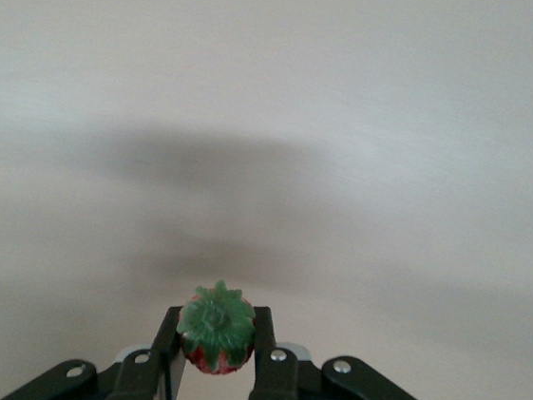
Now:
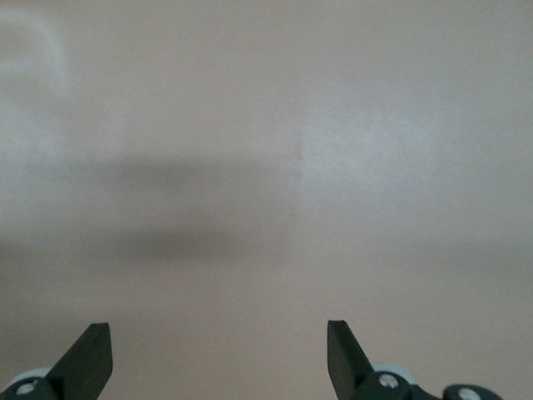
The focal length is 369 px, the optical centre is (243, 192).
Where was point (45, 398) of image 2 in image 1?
on the gripper
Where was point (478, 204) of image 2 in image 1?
[445, 182]
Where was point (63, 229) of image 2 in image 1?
out of view
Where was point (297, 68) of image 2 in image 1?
out of view
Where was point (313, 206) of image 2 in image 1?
[173, 153]
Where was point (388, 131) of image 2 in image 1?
[306, 39]
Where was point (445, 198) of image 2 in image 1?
[390, 164]
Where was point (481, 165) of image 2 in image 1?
[459, 115]
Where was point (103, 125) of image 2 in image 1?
out of view
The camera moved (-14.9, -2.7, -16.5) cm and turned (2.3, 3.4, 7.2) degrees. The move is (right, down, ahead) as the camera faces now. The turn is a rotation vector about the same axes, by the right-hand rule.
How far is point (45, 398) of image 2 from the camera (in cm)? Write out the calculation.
In image 1: it moves with the camera, so can't triangulate
Depth ≈ 9.9 cm
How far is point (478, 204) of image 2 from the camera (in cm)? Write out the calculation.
In image 1: (445, 182)
Lens distortion: small
Corrected for the turn = (445, 182) rotated by (-2.3, -3.4, -7.2) degrees = (415, 174)
Disparity in x = 415 - 478 = -63 px
Pixels from centre = 415 - 243 = 172 px
Depth = (focal length × move right - pixels from centre × move ahead) / disparity = (369 × (-14.9) - 172 × (-16.5)) / (-63) = (-5498.1 - (-2838)) / (-63) = -2660.1 / (-63) = 42.2 cm
